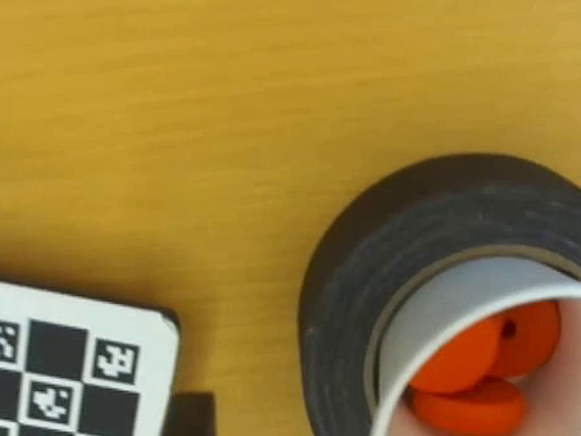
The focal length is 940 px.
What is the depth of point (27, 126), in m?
0.31
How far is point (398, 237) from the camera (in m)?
0.28
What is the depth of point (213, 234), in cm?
32.4
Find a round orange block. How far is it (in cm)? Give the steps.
Position in the image: (480, 412)
Endpoints: (412, 408), (526, 408)
Size in the image = 526 - 412 = 114 px
True size ≈ 3.8 cm
Depth = focal length × true size / size in the image = 940 × 3.8 / 114 = 31.3 cm
